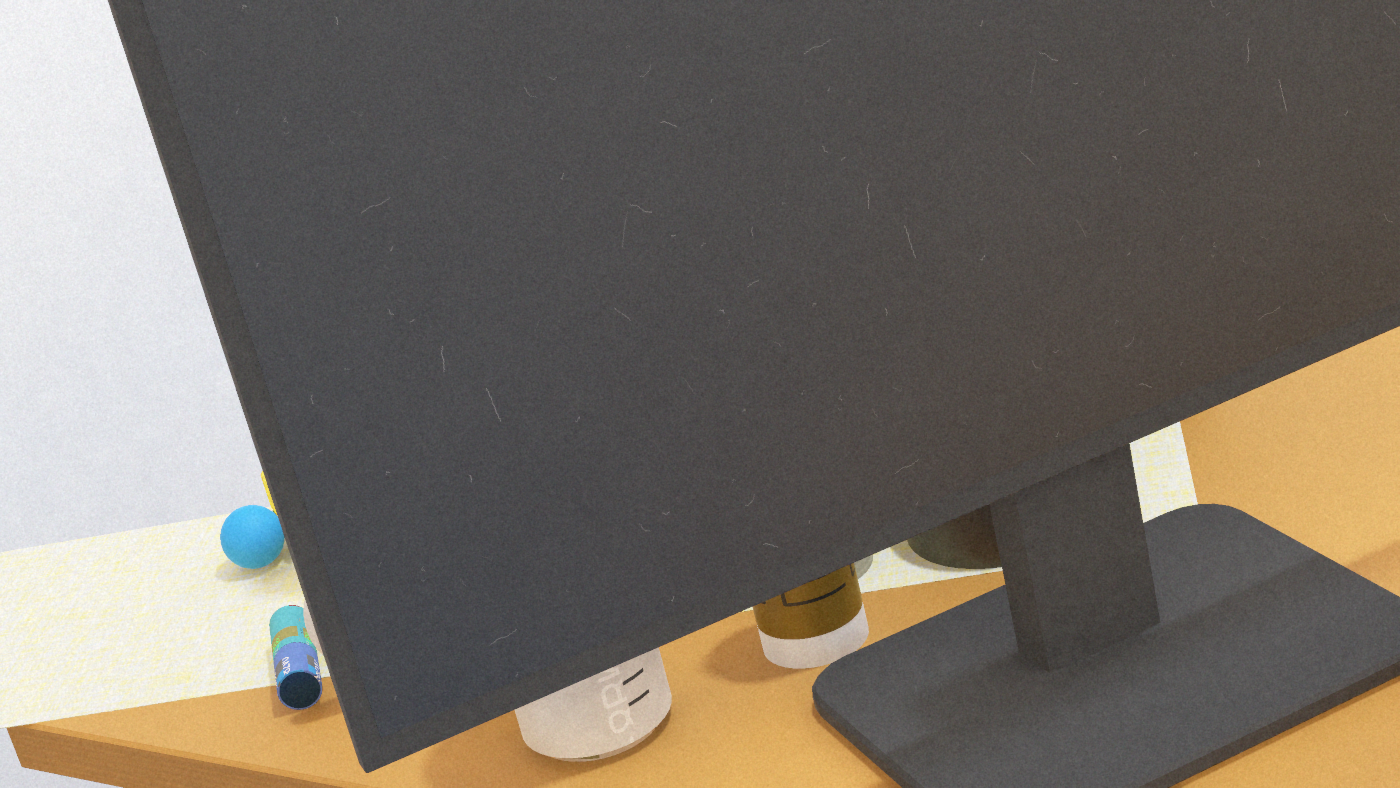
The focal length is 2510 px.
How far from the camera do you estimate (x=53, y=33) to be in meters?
1.578

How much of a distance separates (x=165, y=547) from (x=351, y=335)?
0.556 m

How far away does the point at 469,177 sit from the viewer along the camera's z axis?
85.8cm

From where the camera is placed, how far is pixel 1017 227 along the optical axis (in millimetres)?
956

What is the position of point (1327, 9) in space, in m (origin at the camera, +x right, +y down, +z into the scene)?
(0.246, -0.151, 0.987)

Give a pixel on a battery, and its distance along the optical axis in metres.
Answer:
(294,659), 1.175 metres

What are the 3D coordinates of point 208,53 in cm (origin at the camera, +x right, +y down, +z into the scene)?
(-15.8, -10.9, 80.8)

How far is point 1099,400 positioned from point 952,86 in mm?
150

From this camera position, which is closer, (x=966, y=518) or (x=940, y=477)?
(x=940, y=477)

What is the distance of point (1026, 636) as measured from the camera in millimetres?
1046

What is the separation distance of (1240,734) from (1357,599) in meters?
0.103

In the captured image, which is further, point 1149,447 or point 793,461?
point 1149,447

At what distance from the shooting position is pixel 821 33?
35.33 inches

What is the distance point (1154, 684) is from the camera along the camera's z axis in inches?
39.89

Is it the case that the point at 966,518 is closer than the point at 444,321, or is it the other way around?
the point at 444,321

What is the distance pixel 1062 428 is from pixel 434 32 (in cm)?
30.9

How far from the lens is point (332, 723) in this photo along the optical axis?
3.794 ft

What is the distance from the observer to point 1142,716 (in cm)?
99.4
